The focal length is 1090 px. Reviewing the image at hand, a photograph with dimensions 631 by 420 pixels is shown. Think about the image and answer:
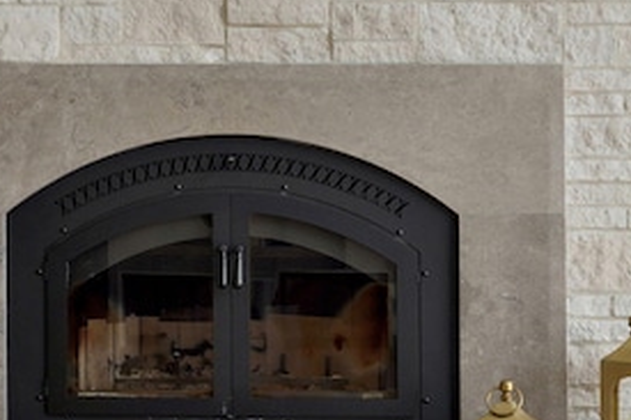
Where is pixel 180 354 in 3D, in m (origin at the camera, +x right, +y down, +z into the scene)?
(-0.33, 0.36, 2.66)

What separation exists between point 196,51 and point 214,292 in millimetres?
582

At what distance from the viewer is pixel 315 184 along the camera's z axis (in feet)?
8.71

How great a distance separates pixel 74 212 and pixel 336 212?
633 millimetres

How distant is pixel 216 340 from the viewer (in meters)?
2.62

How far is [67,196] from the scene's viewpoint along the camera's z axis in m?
2.61

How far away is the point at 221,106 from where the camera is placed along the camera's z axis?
263 cm

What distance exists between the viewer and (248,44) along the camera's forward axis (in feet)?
8.70

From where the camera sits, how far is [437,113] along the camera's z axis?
2656 mm

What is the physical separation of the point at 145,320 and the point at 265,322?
0.30 meters

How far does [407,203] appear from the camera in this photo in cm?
266

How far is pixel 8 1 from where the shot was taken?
8.62ft

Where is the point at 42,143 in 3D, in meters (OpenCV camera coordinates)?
(-0.66, -0.16, 2.60)

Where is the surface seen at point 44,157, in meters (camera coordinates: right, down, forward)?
(-0.65, -0.13, 2.60)

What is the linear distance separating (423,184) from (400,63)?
0.30 metres

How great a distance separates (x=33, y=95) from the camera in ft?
8.54

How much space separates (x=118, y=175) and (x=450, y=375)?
3.07ft

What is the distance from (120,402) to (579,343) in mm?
1108
